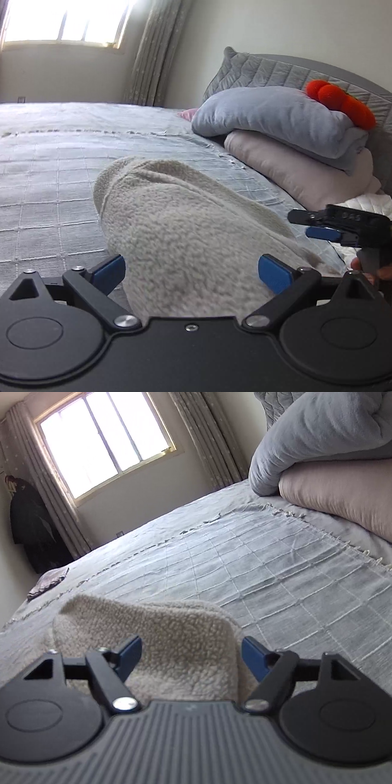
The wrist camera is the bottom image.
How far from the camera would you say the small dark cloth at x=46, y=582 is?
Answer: 3.9 ft
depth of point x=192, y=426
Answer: 6.0 ft
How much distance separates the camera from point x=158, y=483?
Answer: 7.3 ft
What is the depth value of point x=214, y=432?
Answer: 6.3 ft
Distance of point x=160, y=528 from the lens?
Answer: 3.6 ft
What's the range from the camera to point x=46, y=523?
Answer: 6.4 ft
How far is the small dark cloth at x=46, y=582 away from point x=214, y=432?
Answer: 6.8 ft
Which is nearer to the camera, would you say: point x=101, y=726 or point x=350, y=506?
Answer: point x=101, y=726
